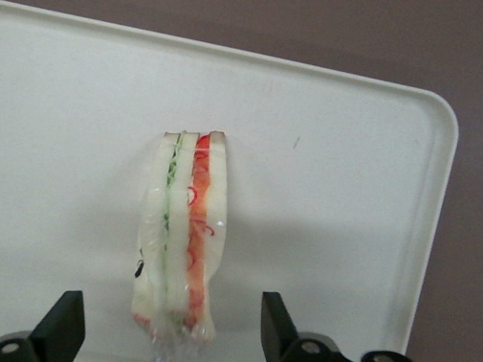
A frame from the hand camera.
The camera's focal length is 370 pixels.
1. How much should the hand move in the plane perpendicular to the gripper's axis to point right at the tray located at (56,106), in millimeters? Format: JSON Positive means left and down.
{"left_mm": 93, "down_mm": -90}
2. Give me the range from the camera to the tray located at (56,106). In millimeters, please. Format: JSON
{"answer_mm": 268}
